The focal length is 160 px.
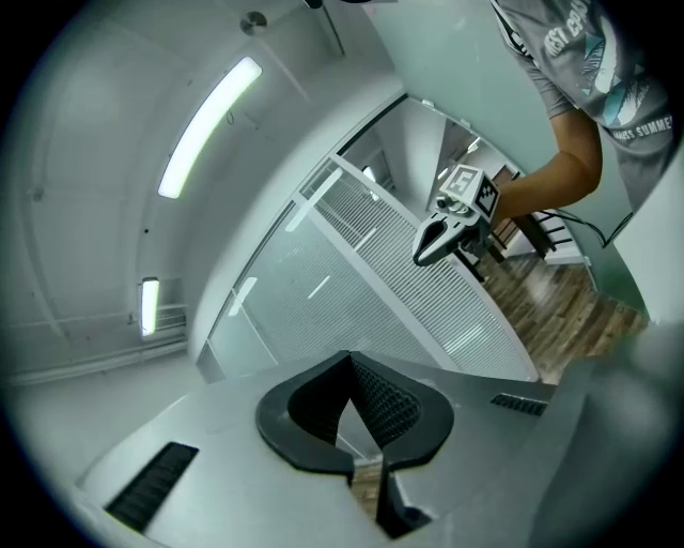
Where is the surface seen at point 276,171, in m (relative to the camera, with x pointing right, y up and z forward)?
(-0.679, 1.003, 1.388)

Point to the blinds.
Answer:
(395, 268)

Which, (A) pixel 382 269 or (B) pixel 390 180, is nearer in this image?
(A) pixel 382 269

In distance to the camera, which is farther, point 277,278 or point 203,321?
point 203,321

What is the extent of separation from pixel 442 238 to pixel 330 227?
1.033 metres

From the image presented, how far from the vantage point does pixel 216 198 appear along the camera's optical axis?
5.799 feet

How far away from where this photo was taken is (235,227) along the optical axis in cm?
160.6

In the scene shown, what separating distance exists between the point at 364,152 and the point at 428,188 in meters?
1.691

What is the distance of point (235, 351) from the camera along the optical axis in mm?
1710

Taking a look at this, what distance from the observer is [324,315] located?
1253 millimetres

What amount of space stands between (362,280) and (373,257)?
0.600ft

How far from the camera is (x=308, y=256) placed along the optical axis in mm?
1292

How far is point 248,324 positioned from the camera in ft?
5.174

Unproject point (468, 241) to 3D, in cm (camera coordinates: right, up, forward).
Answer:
(23.2, 5.8, 25.7)

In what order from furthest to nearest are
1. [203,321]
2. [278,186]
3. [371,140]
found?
[371,140] > [203,321] > [278,186]

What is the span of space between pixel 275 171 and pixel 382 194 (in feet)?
3.636

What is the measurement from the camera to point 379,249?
1092mm

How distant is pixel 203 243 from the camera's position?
1891 mm
